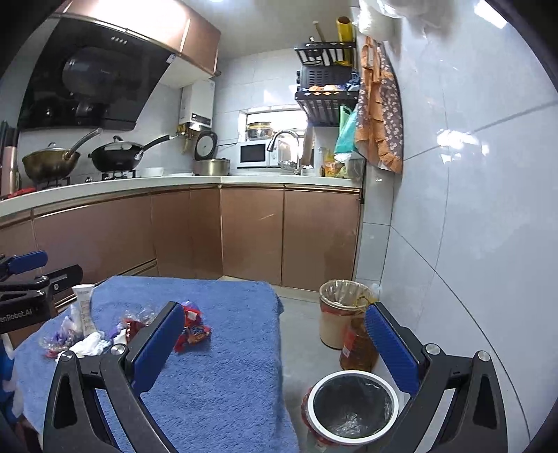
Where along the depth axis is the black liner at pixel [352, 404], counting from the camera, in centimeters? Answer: It's roughly 51 cm from the lens.
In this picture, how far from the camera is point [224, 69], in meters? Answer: The depth is 1.68 m.
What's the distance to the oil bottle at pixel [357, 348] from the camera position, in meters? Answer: Its depth is about 0.76 m.
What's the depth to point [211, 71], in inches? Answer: About 47 in from the camera.
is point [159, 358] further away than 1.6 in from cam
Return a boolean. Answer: true
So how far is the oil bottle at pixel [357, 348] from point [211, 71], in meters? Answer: 1.98 m or so.
